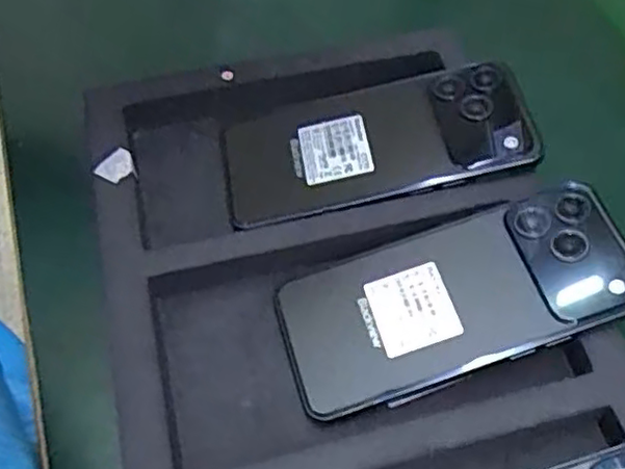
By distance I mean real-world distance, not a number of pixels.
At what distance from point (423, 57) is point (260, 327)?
18.9 centimetres

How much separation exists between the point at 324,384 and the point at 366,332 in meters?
0.030

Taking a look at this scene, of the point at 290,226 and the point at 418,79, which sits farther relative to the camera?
the point at 418,79

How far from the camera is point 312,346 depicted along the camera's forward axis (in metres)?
0.320

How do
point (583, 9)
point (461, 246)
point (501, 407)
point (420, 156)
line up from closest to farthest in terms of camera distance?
point (501, 407) → point (461, 246) → point (420, 156) → point (583, 9)

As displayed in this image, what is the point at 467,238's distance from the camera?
0.331 metres

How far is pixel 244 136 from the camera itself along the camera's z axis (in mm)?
403

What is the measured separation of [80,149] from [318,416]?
1.015 feet

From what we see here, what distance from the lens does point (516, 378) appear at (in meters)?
0.292

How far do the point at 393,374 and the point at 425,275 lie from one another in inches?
2.04

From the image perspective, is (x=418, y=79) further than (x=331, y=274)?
Yes

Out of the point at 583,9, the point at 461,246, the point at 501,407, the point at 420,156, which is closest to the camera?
the point at 501,407

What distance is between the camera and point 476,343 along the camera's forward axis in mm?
301

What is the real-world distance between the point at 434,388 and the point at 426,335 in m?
0.025

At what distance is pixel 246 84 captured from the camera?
411mm

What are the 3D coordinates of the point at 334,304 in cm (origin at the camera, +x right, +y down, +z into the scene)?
(1.1, 3.3, 32.9)

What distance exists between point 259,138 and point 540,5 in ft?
0.828

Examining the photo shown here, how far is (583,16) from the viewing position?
503mm

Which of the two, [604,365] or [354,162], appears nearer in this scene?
[604,365]

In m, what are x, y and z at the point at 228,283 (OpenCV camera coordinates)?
(-0.040, 0.025, 0.347)

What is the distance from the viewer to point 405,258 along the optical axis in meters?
0.334

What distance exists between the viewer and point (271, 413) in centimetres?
30.9

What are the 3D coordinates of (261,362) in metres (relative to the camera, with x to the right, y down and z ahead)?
(-0.023, 0.060, 0.325)
